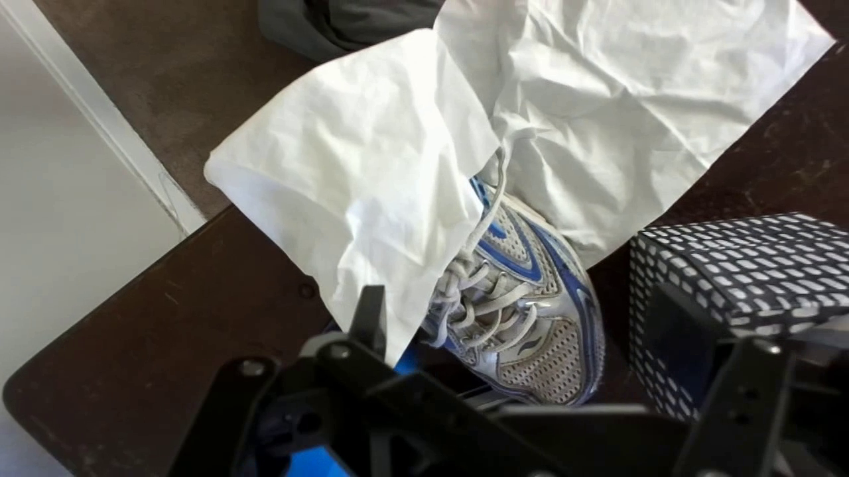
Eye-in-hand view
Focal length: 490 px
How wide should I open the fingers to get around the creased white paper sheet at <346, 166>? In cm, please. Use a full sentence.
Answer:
The creased white paper sheet at <346, 166> is approximately 11.7 centimetres in width.
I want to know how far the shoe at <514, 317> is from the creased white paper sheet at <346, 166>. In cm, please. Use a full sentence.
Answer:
From the shoe at <514, 317> to the creased white paper sheet at <346, 166> it is 14.3 centimetres.
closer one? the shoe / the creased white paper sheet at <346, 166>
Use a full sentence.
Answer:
Of the shoe and the creased white paper sheet at <346, 166>, the lower depth value goes to the creased white paper sheet.
